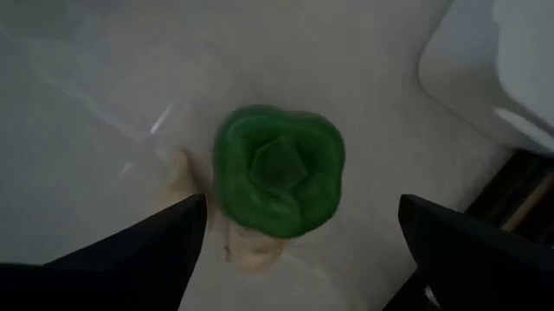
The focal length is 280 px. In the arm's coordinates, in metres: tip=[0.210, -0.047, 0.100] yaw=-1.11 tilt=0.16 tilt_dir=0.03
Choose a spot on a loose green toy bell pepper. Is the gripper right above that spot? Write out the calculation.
Loose green toy bell pepper: at (279, 168)
Spot straight below the gripper: (297, 185)
Error right in the picture ≈ -0.009 m
Error up in the picture ≈ 0.007 m
Picture right, in the arm's axes = (cos(yaw), sin(yaw)) = (cos(-1.11), sin(-1.11)) = (0.445, -0.896)
Picture up, in the arm's axes = (-sin(yaw), cos(yaw)) = (0.896, 0.445)
Move = error right × picture right + error up × picture up = -0.009 × (0.445, -0.896) + 0.007 × (0.896, 0.445) = (0.002, 0.011) m
Goal = tip + move = (0.210, -0.047) + (0.002, 0.011) = (0.212, -0.036) m
Length of the move = √(0.002² + 0.011²) = 0.011 m
Lined up (within 0.02 m)? 0.011 < 0.02, so yes
